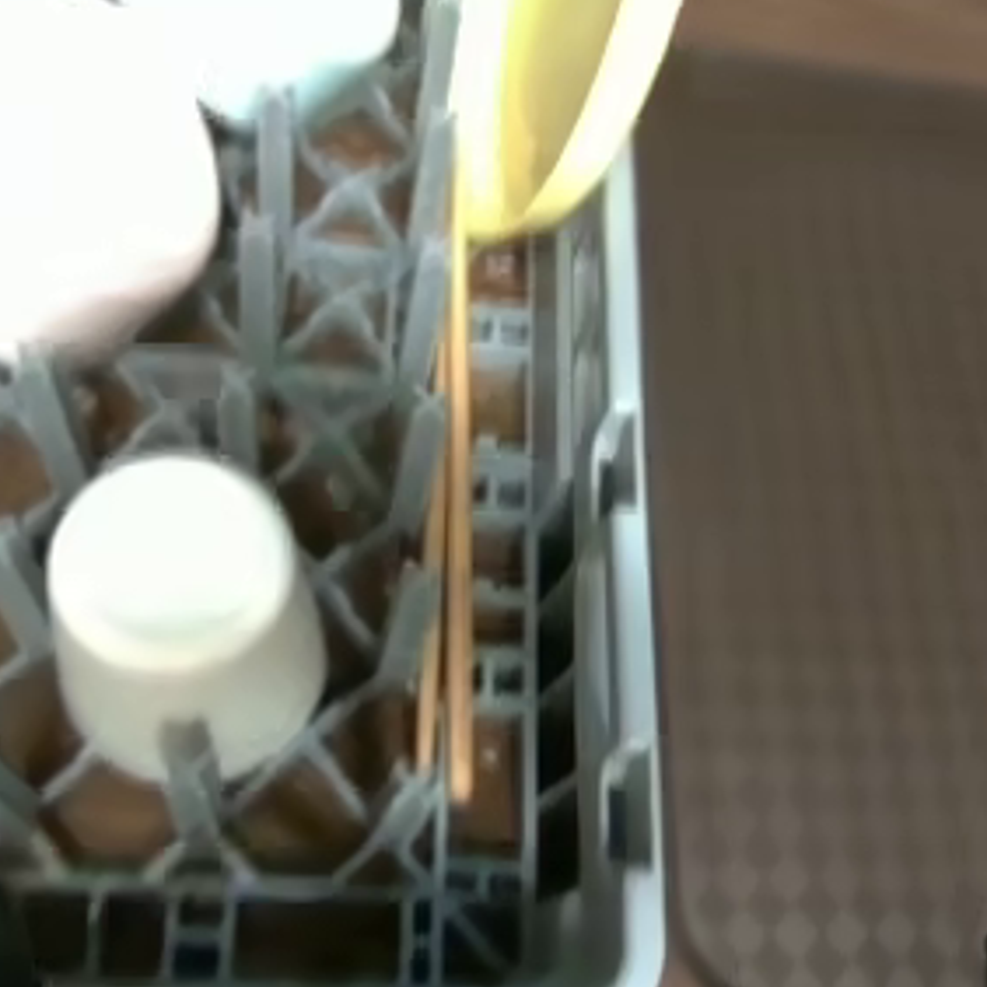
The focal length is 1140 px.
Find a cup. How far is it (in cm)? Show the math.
Position in the image: (187, 617)
Edge pixels: (165, 453), (199, 727)
Apparent span = √((199 - 165)² + (727 - 453)²) = 276 px
True span ≈ 6.8 cm
Distance from the camera = focal length × true span / apparent span = 1140 × 6.8 / 276 = 28.1 cm
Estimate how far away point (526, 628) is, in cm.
37.7
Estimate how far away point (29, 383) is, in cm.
30.2
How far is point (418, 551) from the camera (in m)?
0.38
